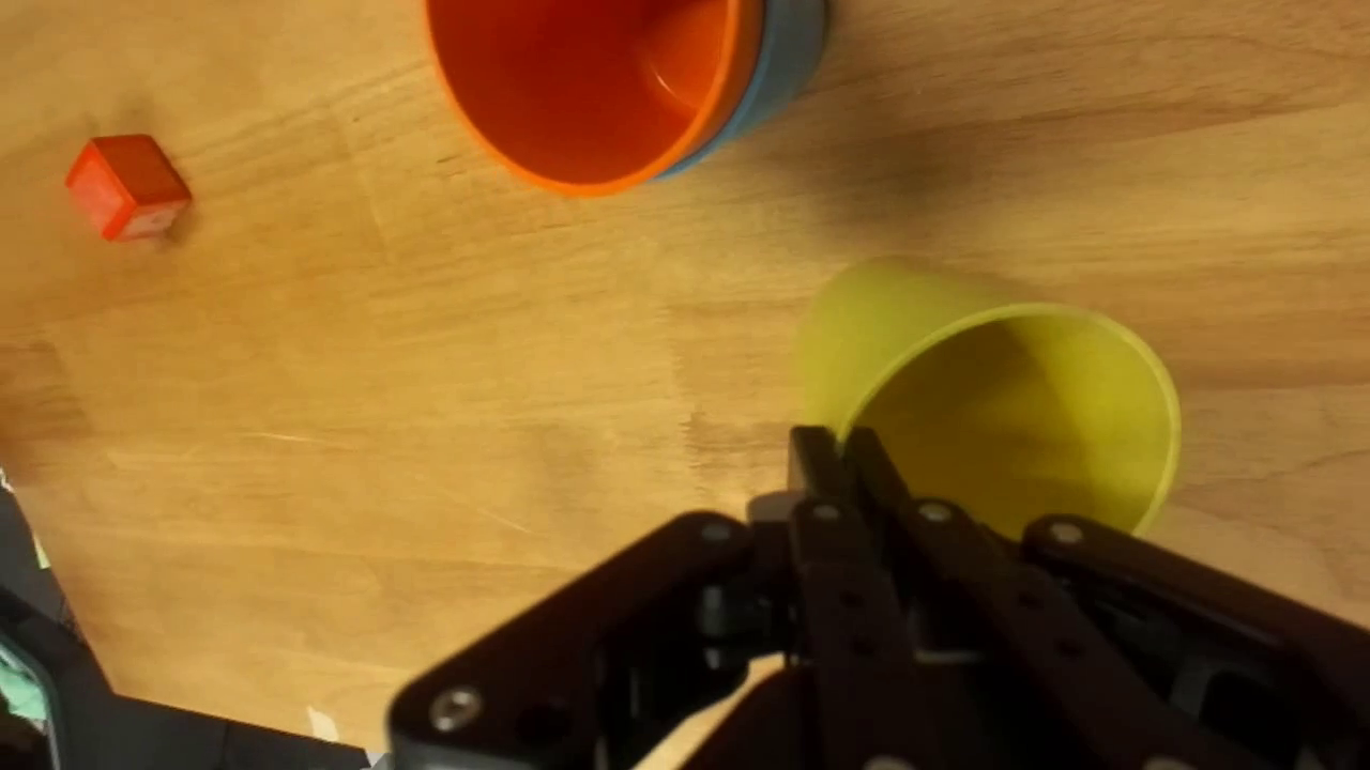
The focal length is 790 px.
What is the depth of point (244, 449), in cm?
44.7
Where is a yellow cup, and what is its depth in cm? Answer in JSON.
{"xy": [1010, 394], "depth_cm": 20.9}
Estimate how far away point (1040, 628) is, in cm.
9.2
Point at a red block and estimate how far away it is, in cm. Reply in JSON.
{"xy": [125, 185], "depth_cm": 36.7}
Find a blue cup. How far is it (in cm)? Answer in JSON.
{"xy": [767, 89], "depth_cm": 19.0}
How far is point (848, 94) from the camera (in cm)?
24.7
